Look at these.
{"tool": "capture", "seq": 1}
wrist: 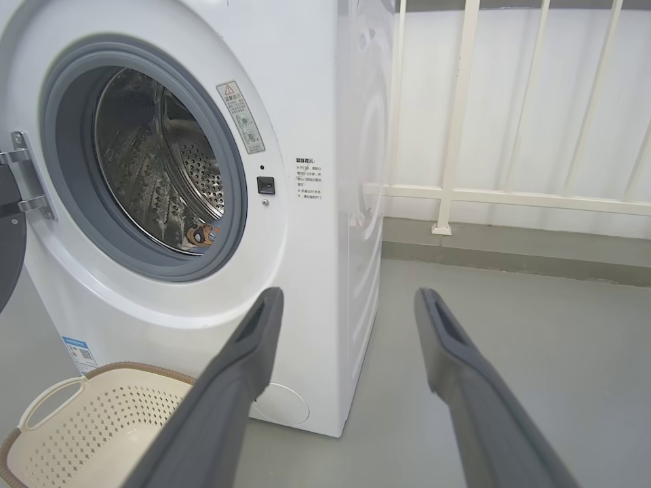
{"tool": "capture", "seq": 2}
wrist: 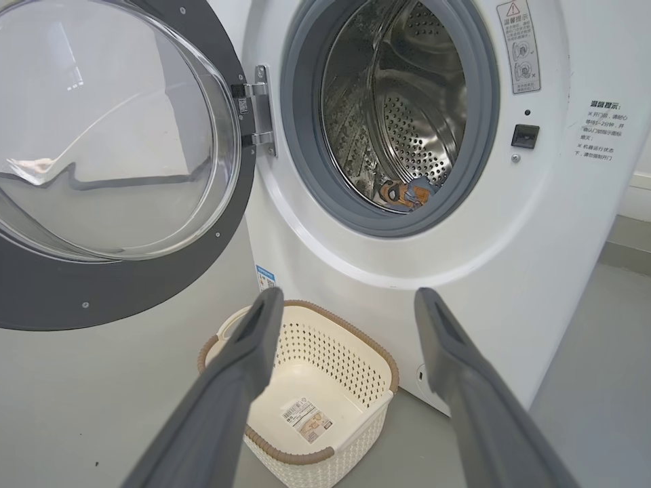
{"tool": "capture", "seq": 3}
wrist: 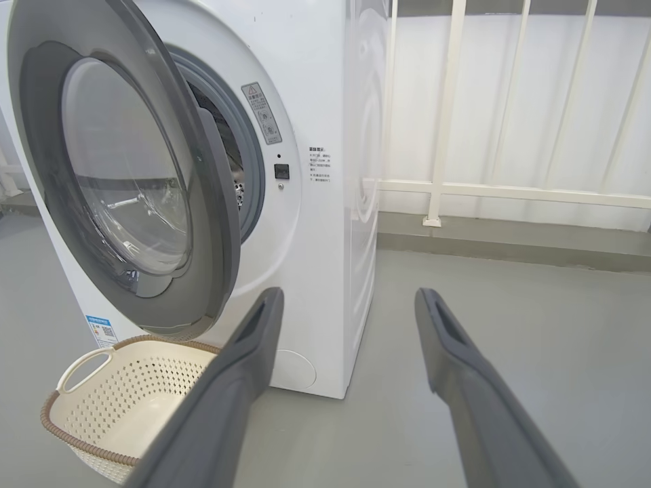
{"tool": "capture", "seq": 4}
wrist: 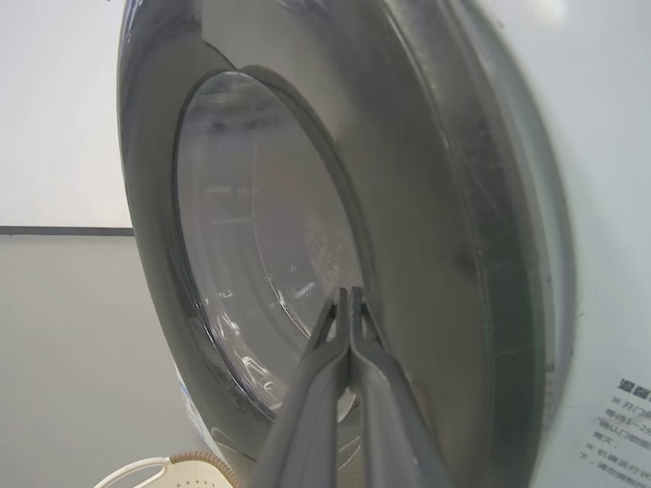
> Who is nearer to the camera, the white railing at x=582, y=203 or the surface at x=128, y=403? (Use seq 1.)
surface at x=128, y=403
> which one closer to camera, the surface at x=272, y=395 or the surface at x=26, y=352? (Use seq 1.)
surface at x=272, y=395
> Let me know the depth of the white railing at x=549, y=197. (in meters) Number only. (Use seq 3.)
1.054
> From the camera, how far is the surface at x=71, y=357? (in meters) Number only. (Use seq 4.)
0.767
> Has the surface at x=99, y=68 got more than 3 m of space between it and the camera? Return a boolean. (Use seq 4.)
False
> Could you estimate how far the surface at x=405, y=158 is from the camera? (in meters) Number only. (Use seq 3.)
1.120
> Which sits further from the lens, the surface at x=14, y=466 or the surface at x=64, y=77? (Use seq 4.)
surface at x=64, y=77
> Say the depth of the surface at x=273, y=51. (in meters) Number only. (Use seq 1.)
0.310
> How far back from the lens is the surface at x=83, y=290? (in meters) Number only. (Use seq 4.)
1.037
